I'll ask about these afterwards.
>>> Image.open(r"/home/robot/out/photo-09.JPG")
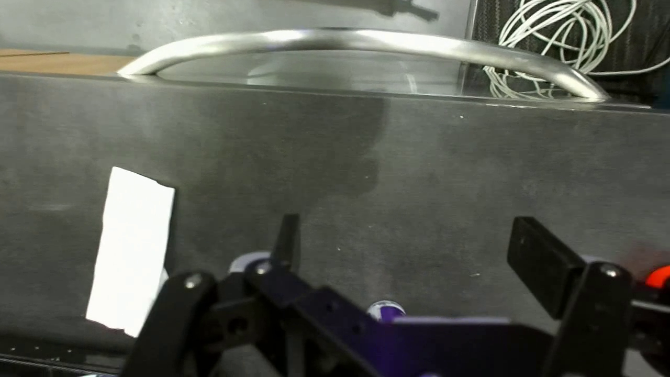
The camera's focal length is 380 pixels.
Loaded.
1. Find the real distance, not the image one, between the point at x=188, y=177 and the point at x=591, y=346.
approximately 0.373 meters
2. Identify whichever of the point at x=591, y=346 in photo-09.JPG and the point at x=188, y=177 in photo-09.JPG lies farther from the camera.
the point at x=188, y=177 in photo-09.JPG
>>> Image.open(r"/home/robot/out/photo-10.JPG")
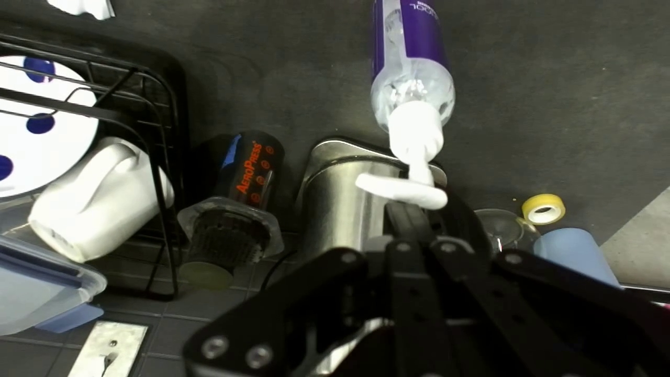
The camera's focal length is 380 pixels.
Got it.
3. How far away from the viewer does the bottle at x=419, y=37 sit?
approximately 0.223 meters
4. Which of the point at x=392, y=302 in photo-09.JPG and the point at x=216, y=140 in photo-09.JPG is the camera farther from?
the point at x=392, y=302 in photo-09.JPG
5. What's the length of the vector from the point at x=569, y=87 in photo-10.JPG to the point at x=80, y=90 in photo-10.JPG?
approximately 0.445 meters
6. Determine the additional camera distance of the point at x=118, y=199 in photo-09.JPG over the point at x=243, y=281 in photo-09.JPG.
approximately 0.286 meters
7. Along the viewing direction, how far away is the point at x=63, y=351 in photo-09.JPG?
approximately 0.445 meters
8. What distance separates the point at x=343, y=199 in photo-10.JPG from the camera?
approximately 0.417 meters
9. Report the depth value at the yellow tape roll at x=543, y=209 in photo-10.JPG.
approximately 0.482 meters
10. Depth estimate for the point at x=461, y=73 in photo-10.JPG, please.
approximately 0.357 meters
